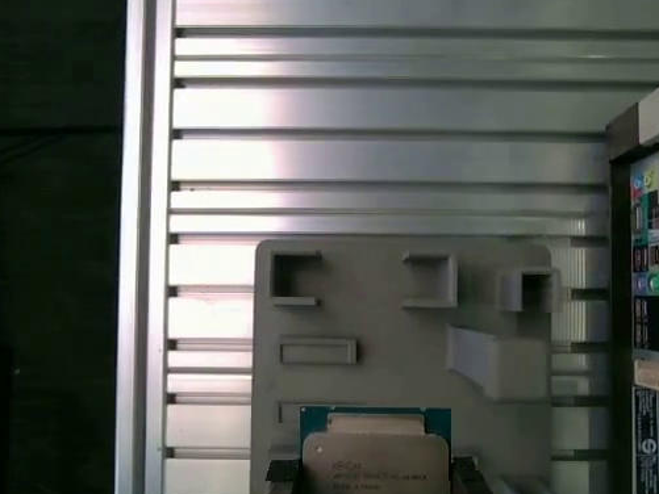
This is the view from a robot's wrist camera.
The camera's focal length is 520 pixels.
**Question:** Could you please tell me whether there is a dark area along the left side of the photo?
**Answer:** Yes, there is a dark area along the left side.

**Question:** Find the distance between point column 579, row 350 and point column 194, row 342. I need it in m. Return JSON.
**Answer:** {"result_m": 0.289}

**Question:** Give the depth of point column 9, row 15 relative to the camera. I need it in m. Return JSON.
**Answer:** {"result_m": 1.310}

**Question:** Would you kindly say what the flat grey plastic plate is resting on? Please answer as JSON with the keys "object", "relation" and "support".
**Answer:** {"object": "grey plastic plate", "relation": "on", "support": "ridged metal surface"}

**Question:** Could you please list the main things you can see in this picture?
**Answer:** In view are a ridged silver metal surface, a grey plastic fixture with raised holders, a processor-like chip with a metal lid at the bottom, and part of a circuit board with colourful ports at the right edge.

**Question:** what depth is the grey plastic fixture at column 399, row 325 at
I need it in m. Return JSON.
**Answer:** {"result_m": 0.379}

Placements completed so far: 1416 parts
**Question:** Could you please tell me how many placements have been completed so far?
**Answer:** So far, 1416 parts have been placed.

